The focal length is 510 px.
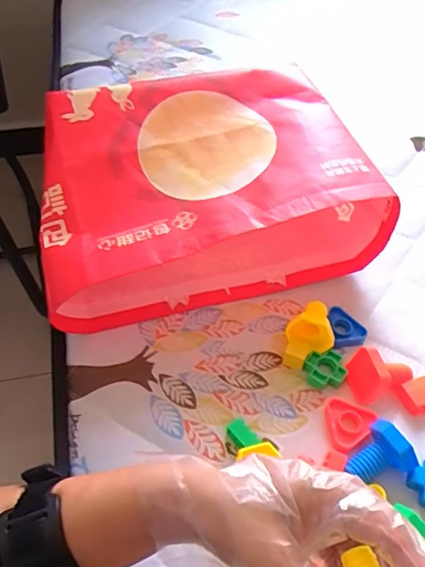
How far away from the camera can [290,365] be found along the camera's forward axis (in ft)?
1.60

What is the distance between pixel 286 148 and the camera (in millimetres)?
522

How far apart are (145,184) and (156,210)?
3.6 cm

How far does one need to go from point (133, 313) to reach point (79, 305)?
58mm

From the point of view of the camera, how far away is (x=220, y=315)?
529 millimetres

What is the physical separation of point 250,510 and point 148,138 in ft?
1.30

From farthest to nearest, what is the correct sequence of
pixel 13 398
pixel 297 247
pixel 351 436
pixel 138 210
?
pixel 13 398 → pixel 297 247 → pixel 138 210 → pixel 351 436

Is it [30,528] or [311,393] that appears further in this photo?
[311,393]

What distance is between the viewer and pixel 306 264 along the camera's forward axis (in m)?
0.57

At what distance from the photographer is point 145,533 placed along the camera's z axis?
28.2 centimetres

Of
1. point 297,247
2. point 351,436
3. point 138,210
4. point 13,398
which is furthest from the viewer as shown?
point 13,398

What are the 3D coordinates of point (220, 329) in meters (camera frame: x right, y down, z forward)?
(0.008, 0.047, 0.518)

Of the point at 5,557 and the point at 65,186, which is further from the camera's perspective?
the point at 65,186

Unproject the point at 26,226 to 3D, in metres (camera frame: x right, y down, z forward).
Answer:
(-0.452, -0.139, 1.237)

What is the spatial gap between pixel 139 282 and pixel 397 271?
0.951 feet

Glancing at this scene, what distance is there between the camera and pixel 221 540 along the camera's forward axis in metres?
0.26

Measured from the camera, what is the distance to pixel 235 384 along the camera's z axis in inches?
18.81

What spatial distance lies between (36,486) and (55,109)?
368 millimetres

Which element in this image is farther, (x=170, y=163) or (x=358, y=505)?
(x=170, y=163)

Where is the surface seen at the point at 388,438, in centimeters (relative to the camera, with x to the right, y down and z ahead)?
(14.4, 12.7, 41.3)

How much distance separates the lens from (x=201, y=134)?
1.790ft

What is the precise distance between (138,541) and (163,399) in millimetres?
184

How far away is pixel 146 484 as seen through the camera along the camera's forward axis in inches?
11.12
